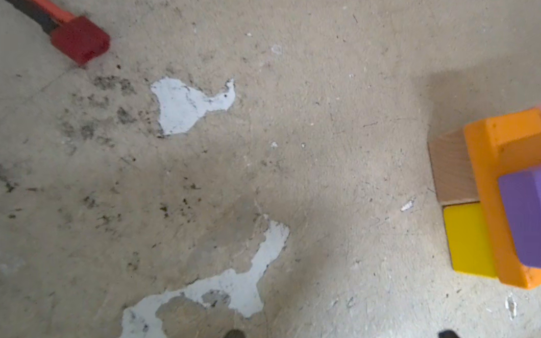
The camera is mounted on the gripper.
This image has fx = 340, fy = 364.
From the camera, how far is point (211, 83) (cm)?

Estimated at 14.4 centimeters.

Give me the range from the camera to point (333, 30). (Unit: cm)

It's roughly 15.6 centimeters from the lens.

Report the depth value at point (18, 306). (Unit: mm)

It's about 125 millimeters away.

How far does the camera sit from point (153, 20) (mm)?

Roughly 145 millimeters from the viewpoint.

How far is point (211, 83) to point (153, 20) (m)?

Looks like 0.031 meters.

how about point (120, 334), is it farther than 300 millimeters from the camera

no

